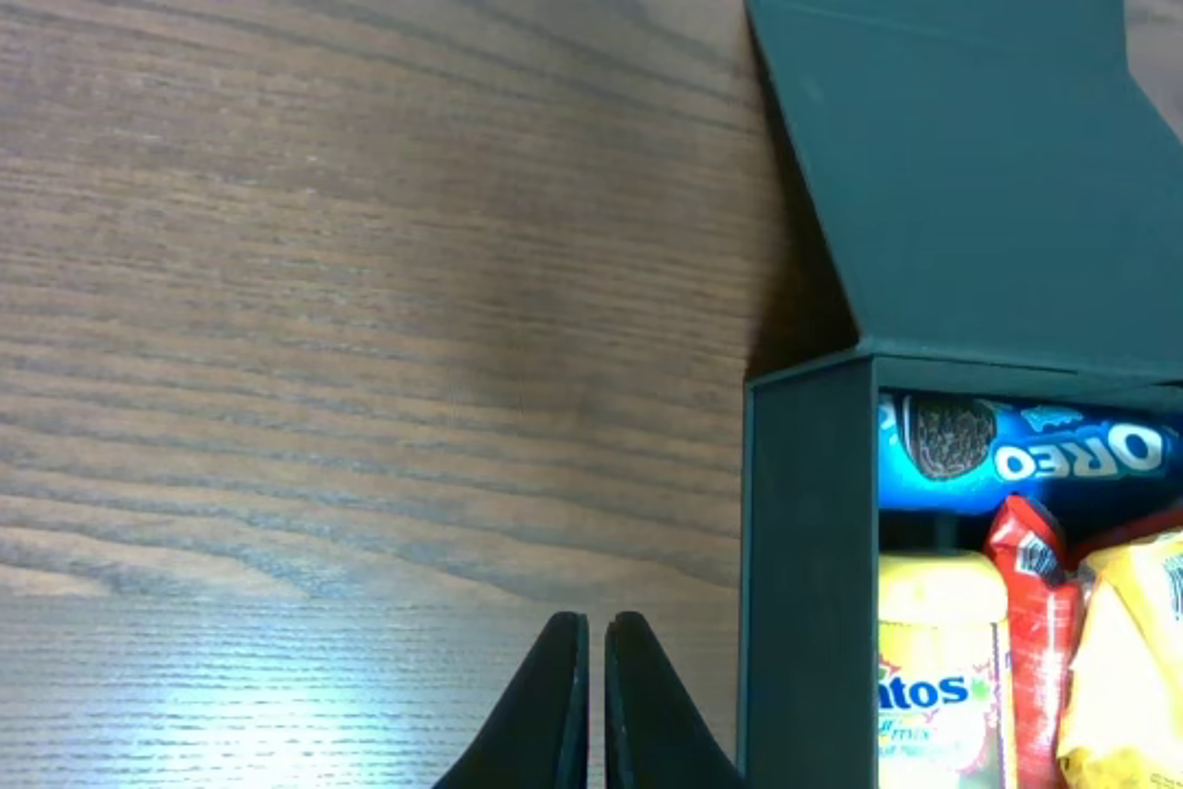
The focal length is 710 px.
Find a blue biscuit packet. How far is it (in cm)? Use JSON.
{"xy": [1100, 463], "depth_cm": 26.5}
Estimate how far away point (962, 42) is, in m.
0.32
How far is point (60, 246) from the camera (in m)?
0.24
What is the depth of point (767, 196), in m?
0.30
